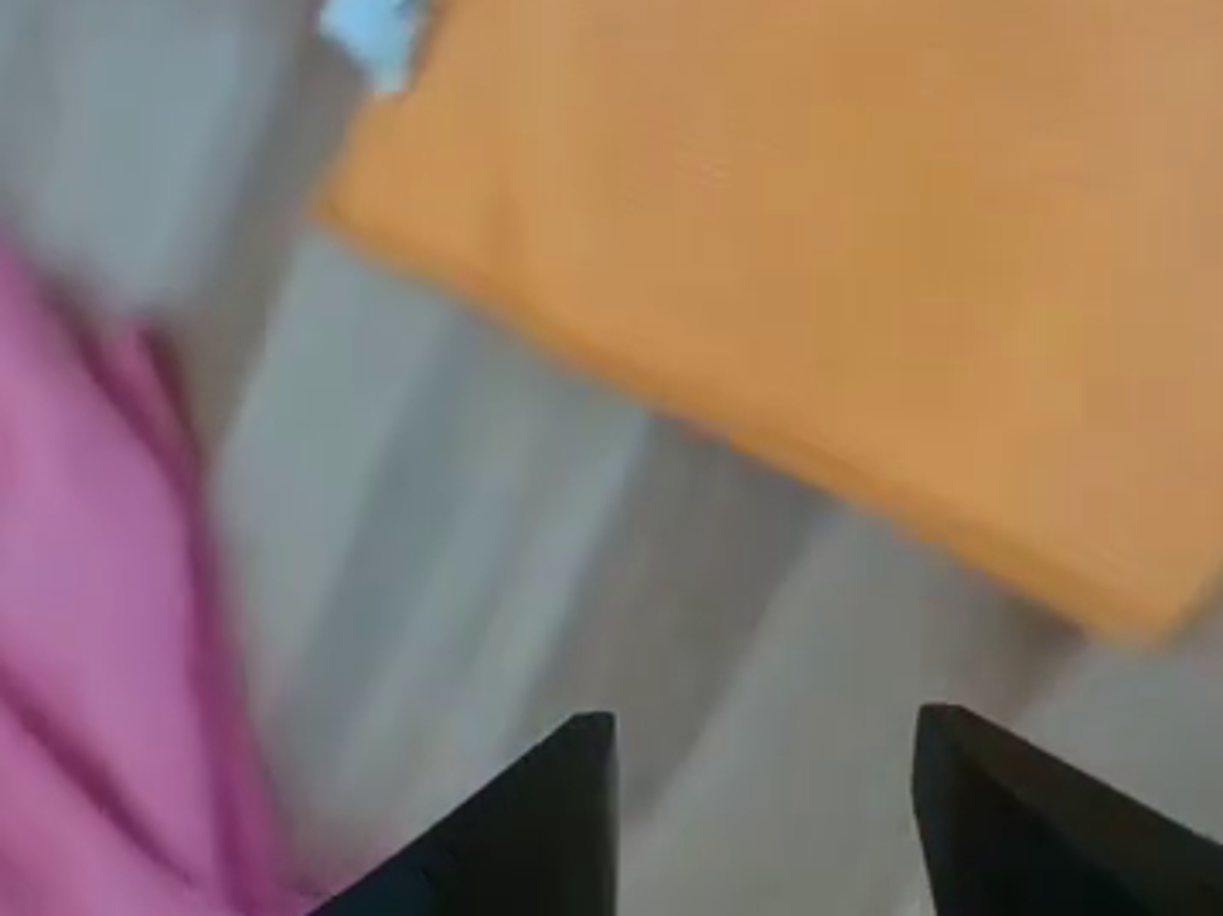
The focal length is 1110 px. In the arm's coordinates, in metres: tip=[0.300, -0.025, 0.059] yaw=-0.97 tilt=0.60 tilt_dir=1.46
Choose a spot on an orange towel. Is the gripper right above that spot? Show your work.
Orange towel: at (993, 212)
Going straight down, the gripper lands at: (932, 699)
Offset right in the image ≈ 0.011 m
Offset up in the image ≈ 0.073 m
Image right, in the arm's axes = (cos(yaw), sin(yaw)) = (cos(-0.97), sin(-0.97)) = (0.565, -0.825)
Image up, in the arm's axes = (-sin(yaw), cos(yaw)) = (0.825, 0.565)
Move = offset right · image right + offset up · image up = 0.011 · (0.565, -0.825) + 0.073 · (0.825, 0.565) = (0.066, 0.032) m
Goal = tip + move = (0.300, -0.025) + (0.066, 0.032) = (0.366, 0.007) m
Distance to move = √(0.066² + 0.032²) = 0.073 m
Lined up (within 0.02 m)? 0.073 ≥ 0.02, so no
